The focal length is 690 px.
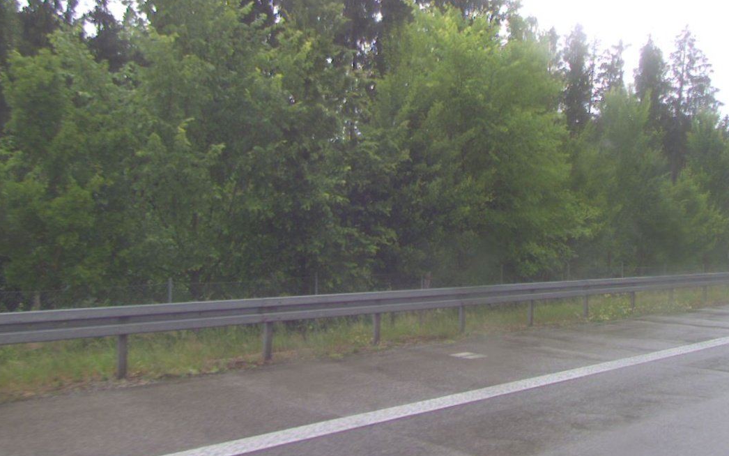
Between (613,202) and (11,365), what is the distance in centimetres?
1786

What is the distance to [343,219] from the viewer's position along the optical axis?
14.2 metres

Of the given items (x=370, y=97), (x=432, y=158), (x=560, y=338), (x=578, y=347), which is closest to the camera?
(x=578, y=347)

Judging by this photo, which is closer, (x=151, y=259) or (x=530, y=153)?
(x=151, y=259)

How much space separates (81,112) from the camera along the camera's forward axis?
1064cm

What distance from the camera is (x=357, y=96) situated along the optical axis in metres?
13.2

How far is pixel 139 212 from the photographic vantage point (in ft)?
35.6

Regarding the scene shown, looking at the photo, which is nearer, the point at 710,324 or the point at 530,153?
the point at 710,324

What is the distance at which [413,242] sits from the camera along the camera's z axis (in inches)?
607

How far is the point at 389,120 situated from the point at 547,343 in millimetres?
6337

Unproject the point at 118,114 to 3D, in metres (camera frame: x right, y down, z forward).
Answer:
(-4.05, -1.80, 11.25)

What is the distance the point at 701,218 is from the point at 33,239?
2590 cm

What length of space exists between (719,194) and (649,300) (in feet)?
33.3

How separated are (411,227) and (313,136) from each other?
3603 mm

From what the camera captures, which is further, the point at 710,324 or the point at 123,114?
the point at 710,324

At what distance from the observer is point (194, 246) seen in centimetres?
1139

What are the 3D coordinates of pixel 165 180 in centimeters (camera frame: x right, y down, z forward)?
(-315, -73, 1083)

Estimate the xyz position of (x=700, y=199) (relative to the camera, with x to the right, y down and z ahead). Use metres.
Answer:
(11.78, -0.94, 24.91)

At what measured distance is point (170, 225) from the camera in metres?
10.8

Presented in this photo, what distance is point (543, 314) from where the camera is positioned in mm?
14040

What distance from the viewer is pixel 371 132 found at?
14488 millimetres

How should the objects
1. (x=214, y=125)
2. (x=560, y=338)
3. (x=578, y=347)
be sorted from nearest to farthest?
(x=578, y=347)
(x=560, y=338)
(x=214, y=125)

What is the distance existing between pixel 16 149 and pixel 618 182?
17.7 m
